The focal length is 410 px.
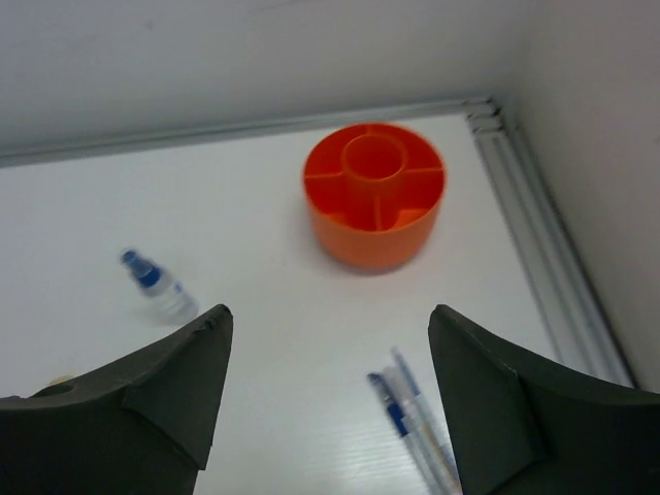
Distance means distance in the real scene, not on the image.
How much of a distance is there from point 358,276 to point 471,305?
0.415 feet

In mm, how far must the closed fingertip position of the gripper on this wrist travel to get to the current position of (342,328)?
289

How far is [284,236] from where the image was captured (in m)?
0.495

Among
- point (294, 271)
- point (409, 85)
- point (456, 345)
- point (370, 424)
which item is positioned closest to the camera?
point (456, 345)

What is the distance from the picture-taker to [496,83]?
619 millimetres

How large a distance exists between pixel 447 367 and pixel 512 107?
61.0 centimetres

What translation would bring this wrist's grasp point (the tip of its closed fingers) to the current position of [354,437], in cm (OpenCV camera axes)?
(2.0, 15.2, 22.8)

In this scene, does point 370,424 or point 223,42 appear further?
point 223,42

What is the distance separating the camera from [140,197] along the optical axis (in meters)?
0.539

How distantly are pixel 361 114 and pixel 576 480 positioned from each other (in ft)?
1.974

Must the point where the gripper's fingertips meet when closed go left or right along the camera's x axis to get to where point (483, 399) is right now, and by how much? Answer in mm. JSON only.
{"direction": "right", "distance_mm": 37}

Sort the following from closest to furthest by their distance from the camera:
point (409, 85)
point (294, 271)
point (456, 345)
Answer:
point (456, 345) → point (294, 271) → point (409, 85)

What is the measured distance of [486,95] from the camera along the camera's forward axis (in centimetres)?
62.9

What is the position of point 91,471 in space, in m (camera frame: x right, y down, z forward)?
(-0.039, 0.035, 0.064)

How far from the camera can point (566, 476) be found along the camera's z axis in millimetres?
64

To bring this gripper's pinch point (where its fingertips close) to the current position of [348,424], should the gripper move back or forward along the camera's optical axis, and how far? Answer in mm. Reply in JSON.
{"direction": "forward", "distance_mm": 234}

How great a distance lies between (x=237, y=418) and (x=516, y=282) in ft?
1.067

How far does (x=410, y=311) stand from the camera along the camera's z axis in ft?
1.428

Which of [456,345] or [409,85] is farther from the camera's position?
[409,85]

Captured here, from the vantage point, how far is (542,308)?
1.424 ft

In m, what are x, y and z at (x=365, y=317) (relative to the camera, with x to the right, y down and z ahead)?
(0.033, 0.072, 0.436)

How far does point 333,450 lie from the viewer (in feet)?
1.220

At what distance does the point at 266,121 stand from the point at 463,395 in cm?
57.8

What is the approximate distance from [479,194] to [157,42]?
0.460 metres

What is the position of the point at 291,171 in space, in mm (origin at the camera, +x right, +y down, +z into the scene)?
(-59, -106, 546)

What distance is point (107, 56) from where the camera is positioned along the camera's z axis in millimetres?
533

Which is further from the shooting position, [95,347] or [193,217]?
[193,217]
